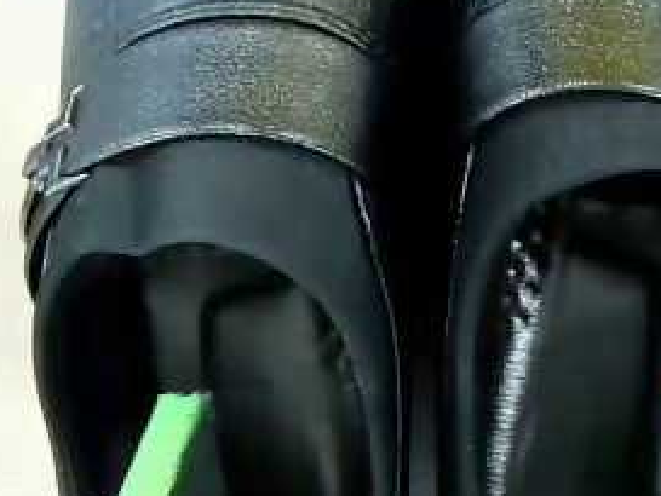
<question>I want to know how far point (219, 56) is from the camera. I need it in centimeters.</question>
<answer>13.9 centimeters</answer>
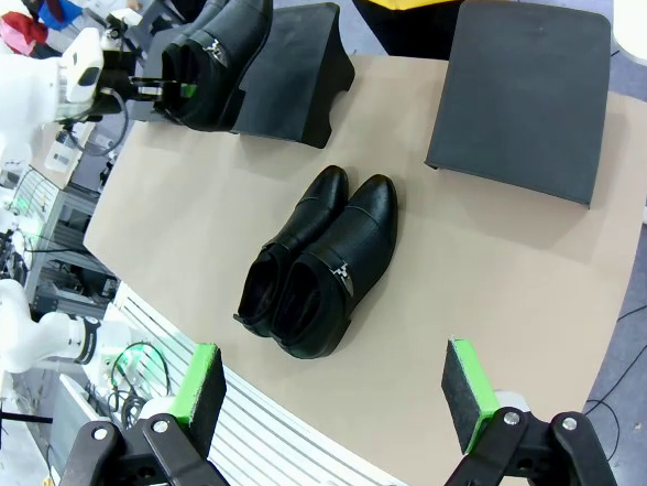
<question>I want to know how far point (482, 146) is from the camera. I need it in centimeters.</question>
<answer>44.8 centimeters</answer>
